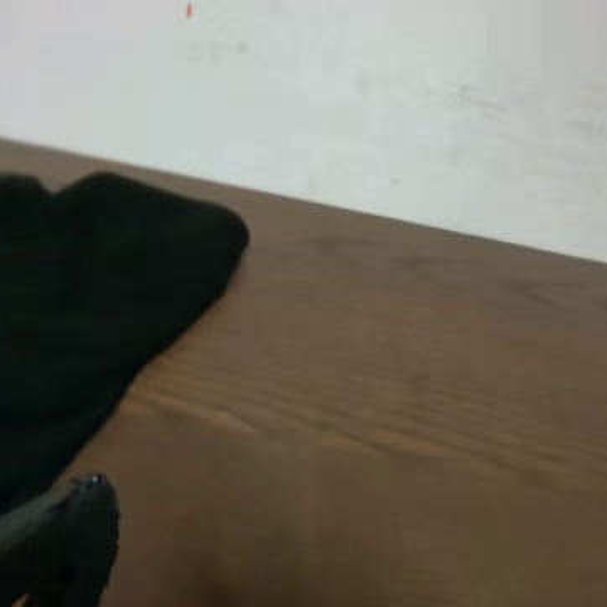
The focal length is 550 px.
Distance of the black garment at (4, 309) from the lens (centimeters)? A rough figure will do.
30 centimeters.
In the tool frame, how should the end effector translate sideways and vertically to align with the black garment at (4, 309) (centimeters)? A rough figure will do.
20 centimeters left / 6 centimeters down.
